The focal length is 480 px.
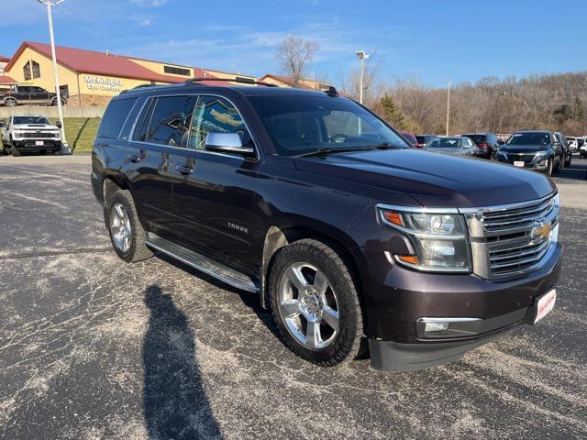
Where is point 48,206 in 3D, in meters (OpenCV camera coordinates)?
(-4.82, -0.26, 9.47)

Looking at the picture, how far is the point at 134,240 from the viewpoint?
5480mm

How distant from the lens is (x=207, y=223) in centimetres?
420

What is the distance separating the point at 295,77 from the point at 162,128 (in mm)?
43023

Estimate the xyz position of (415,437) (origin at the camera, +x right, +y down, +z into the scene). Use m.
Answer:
(0.65, 1.16, 2.57)

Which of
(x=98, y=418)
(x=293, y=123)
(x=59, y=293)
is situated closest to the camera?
(x=98, y=418)

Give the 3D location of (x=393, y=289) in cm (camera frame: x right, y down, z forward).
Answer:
(56, 39, 273)

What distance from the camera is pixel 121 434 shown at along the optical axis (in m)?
2.62

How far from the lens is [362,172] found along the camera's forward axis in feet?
10.1

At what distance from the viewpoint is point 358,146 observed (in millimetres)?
4062

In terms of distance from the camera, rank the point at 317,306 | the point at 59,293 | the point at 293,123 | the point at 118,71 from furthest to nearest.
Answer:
1. the point at 118,71
2. the point at 59,293
3. the point at 293,123
4. the point at 317,306

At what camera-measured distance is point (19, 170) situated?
1678 centimetres

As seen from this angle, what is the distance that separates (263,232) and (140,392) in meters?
1.36

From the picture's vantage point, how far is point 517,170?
3.43 m

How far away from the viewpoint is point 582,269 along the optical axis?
5453 mm

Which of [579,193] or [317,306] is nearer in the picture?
[317,306]

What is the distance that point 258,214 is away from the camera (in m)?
3.62

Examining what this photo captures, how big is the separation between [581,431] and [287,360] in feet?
5.89

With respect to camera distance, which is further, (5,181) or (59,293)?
(5,181)

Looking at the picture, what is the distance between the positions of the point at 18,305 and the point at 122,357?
1.67m

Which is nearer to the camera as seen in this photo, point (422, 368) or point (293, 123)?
point (422, 368)

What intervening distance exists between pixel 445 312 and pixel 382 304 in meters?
0.34

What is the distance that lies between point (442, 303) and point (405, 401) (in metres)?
0.69
